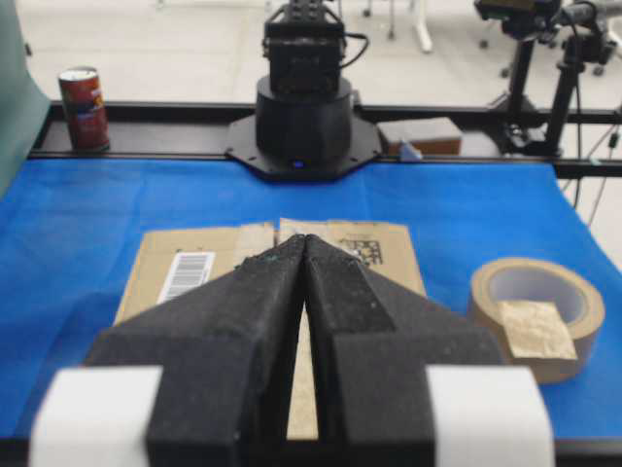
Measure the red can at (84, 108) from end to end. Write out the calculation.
Physical size ~ 11.3 cm
Edge pixels: (76, 68), (93, 151)
Size in pixels = sqrt((93 - 76)**2 + (151 - 68)**2) = 85 px
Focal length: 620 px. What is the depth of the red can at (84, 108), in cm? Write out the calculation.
Distance = focal length * physical size / size in pixels = 620 * 11.3 / 85 = 82.4 cm
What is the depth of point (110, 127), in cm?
91.9
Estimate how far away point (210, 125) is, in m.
0.94
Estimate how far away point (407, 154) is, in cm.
81.2
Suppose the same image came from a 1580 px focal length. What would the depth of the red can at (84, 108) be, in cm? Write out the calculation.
Distance = focal length * physical size / size in pixels = 1580 * 11.3 / 85 = 210.0 cm
